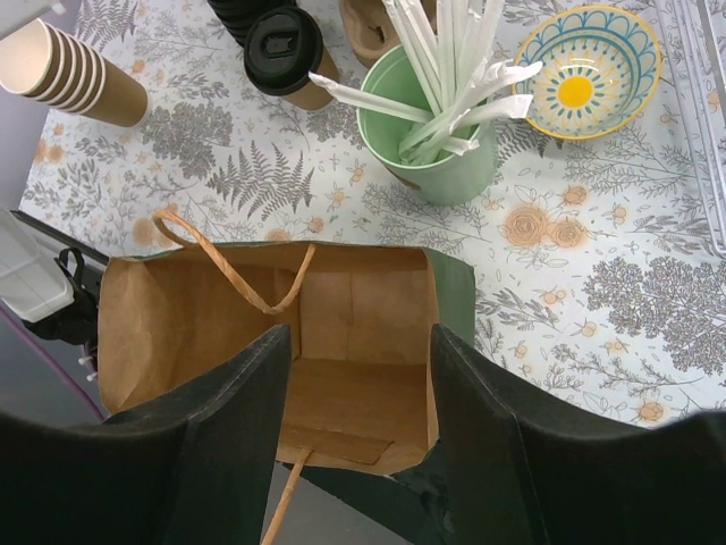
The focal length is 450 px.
Question: Tell me whether the spot at pixel column 623, row 69 is closer to the camera than the spot at pixel column 144, row 184. (yes/no)
Answer: Yes

Question: Measure the spot at pixel column 623, row 69 to the spot at pixel column 607, row 233, straight line. Report lengths in centimeters. Leave out the unit.
Answer: 15.4

Question: The spot at pixel column 15, row 202 closer than the spot at pixel column 397, row 517? (yes/no)
Answer: No

